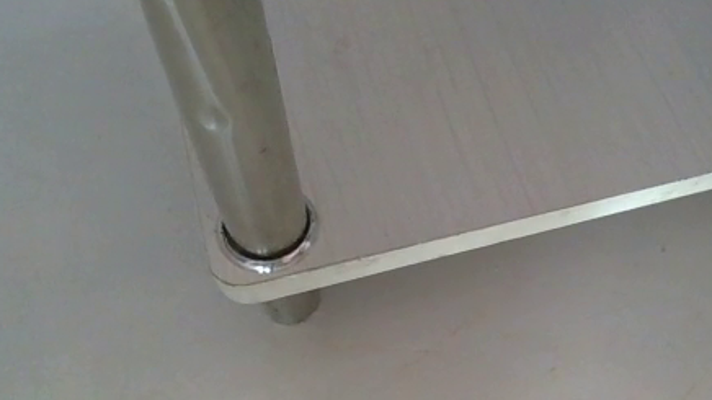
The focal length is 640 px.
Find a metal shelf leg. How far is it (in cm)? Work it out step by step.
Pixel: (204, 40)
Edges: (163, 65), (267, 27)
Apparent size = √((267 − 163)² + (65 − 27)²) = 111 px
Physical size ≈ 2.2 cm
Distance from the camera = focal length × physical size ÷ apparent size = 640 × 2.2 ÷ 111 = 12.7 cm
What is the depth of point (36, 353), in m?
0.242
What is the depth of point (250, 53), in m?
0.130
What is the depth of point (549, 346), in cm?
26.6
